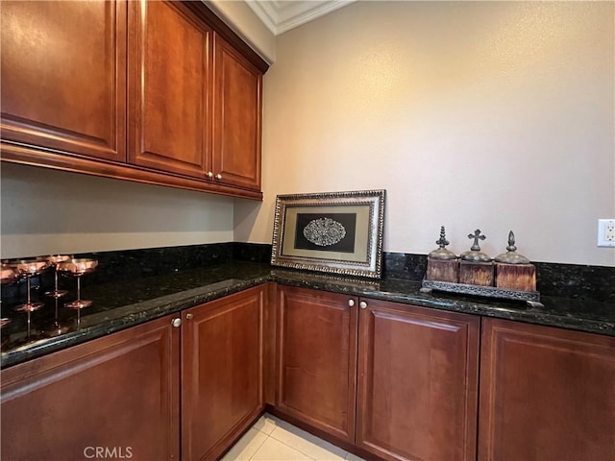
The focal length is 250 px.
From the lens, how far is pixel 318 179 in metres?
1.75

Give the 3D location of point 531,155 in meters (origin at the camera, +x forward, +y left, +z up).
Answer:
(1.20, -1.07, 0.36)

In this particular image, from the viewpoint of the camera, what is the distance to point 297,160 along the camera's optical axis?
71.5 inches

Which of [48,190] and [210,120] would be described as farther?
[210,120]

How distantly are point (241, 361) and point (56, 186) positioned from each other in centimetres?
120

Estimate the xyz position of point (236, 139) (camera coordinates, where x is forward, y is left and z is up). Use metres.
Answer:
(1.67, 0.47, 0.60)

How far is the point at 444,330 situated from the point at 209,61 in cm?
183

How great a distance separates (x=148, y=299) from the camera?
102 centimetres

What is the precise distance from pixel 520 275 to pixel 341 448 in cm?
125

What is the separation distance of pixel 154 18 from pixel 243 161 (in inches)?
31.7

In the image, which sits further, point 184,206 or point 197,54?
point 184,206

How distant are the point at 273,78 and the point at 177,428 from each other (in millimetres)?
2158

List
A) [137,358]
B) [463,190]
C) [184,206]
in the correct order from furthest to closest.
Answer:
[184,206] > [463,190] > [137,358]

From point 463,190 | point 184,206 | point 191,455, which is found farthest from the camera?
point 184,206

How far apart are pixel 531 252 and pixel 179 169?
1788mm

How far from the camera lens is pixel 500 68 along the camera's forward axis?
126 cm

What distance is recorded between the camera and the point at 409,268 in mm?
1452

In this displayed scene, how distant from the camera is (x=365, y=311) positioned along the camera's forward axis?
1.21 m

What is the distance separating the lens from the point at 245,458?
4.26 ft

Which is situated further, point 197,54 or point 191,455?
point 197,54

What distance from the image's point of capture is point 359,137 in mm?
1607

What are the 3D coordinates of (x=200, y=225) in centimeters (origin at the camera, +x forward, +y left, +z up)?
(182, 77, 4)

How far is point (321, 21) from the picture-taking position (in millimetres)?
1719
